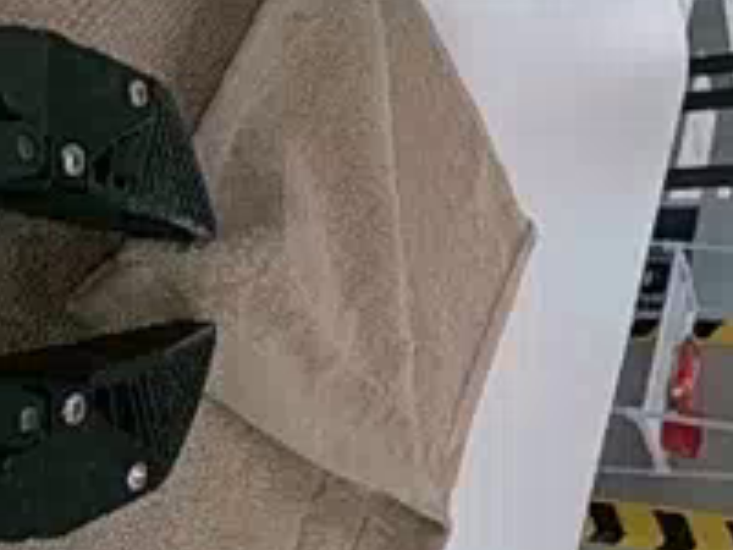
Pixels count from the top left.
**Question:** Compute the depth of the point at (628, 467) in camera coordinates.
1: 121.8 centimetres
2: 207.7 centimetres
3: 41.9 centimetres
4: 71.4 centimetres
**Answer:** 2

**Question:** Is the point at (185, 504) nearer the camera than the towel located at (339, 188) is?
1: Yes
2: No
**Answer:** 1

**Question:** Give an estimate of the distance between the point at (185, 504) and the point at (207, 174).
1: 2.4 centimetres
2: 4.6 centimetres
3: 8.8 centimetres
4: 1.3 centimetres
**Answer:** 3

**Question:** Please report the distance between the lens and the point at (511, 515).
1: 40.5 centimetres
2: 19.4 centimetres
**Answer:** 1

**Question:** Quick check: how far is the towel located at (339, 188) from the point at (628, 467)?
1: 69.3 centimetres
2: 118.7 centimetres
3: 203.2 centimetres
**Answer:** 3

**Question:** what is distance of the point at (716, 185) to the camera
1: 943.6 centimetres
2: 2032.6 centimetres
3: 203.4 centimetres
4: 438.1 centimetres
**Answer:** 3

